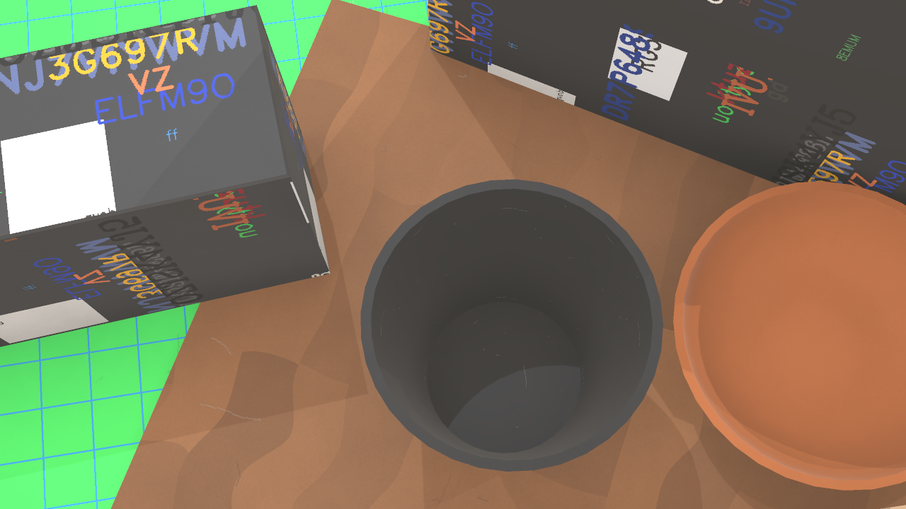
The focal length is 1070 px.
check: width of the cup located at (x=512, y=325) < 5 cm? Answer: no
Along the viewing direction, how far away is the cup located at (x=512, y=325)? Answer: 37.9 cm
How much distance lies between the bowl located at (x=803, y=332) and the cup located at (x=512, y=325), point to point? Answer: 10.2 cm
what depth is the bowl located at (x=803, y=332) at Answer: 37.6 cm
